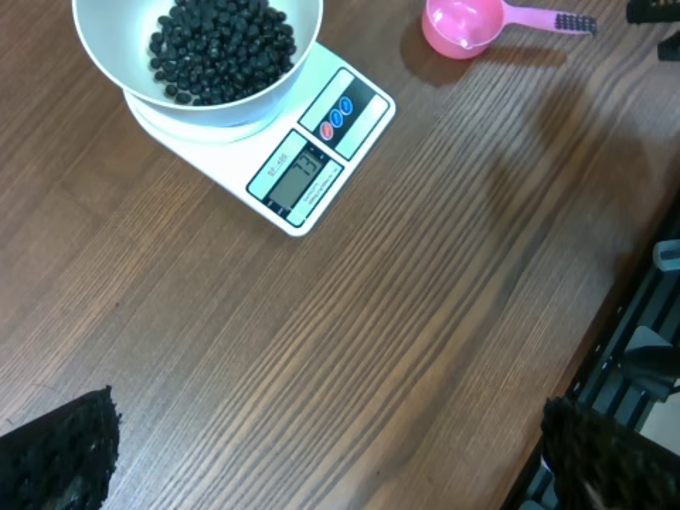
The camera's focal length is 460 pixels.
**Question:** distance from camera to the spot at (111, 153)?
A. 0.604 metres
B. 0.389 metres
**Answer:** B.

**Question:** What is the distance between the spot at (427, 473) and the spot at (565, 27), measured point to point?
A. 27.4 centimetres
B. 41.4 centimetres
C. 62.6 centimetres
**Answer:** B.

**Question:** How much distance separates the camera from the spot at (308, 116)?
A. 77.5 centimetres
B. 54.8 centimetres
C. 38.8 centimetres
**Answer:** C.

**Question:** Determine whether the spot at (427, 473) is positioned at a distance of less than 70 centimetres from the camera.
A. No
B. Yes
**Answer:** B.

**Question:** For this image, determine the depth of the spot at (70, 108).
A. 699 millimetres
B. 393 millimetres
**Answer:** B.

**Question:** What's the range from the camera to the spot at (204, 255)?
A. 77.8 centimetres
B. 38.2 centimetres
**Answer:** B.

